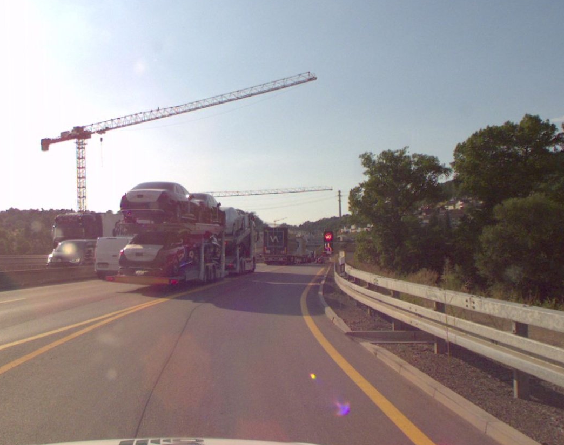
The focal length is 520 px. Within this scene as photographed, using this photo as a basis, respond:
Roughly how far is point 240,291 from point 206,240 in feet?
16.0

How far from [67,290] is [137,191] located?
13.7 ft

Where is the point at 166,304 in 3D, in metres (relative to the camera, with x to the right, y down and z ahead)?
(-3.04, 2.09, 13.15)

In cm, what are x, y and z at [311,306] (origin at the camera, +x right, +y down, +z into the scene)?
(56, 208, 1363)

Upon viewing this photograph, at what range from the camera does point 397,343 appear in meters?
8.49

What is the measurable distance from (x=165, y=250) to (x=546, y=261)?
82.5 m

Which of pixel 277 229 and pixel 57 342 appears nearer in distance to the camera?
pixel 57 342

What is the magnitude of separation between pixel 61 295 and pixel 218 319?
6.64 m

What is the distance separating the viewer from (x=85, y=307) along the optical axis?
12.0 m

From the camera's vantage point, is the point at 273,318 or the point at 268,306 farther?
the point at 268,306

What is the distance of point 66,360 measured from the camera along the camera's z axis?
6259mm

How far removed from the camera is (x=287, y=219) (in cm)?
5699

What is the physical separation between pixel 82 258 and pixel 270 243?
3296 cm

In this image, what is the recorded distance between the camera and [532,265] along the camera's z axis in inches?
3525

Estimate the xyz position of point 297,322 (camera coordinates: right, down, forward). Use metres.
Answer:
(0.17, 1.95, 10.62)

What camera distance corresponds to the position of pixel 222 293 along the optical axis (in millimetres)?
17204

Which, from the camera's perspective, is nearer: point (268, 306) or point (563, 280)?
point (268, 306)

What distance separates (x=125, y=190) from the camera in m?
16.4

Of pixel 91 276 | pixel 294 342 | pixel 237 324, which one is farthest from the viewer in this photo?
pixel 91 276

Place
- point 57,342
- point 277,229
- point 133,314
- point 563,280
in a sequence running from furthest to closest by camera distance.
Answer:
point 563,280 → point 277,229 → point 133,314 → point 57,342

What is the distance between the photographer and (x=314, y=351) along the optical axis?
7.67 m

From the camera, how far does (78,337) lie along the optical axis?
788 centimetres

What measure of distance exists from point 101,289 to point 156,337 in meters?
9.92
